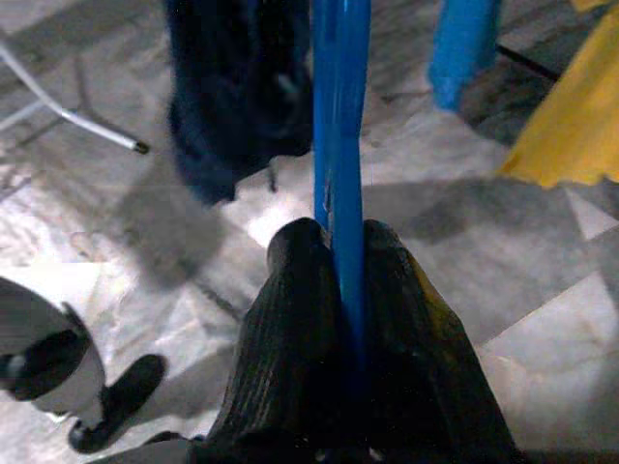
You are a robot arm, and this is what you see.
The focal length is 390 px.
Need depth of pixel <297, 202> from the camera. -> Close to 89.6 centimetres.
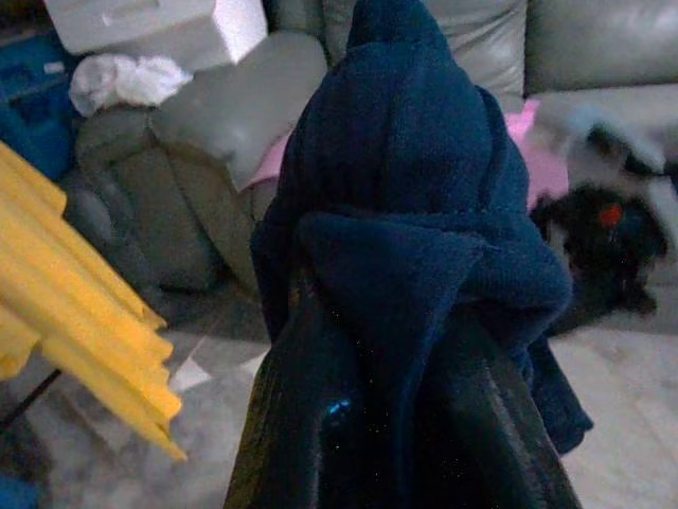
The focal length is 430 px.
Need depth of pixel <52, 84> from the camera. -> Close to 91.1 centimetres.
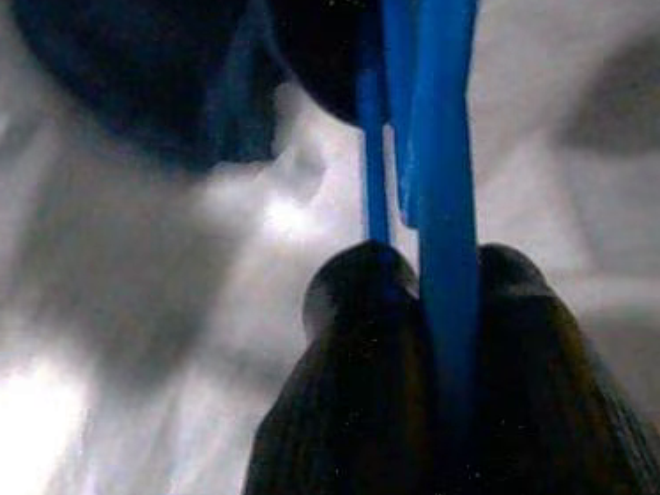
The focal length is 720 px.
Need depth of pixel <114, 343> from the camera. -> Close to 76.6 centimetres.
